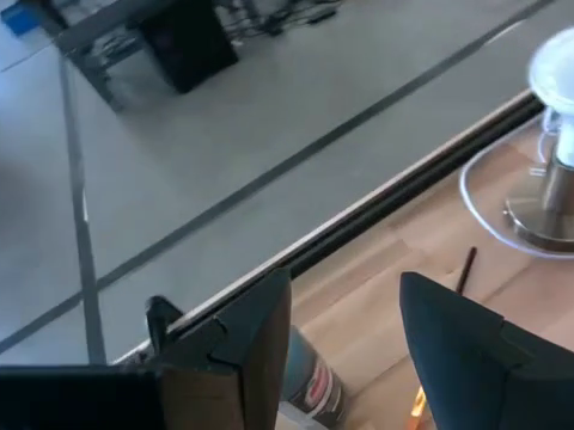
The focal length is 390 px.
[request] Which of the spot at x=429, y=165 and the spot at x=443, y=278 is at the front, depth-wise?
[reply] the spot at x=443, y=278
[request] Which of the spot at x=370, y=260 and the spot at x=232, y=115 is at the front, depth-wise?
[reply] the spot at x=370, y=260
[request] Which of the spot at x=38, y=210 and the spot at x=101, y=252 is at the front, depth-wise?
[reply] the spot at x=101, y=252
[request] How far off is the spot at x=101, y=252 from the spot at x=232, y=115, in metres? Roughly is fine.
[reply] about 1.0 m
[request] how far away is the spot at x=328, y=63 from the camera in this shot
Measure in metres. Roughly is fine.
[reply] about 2.2 m
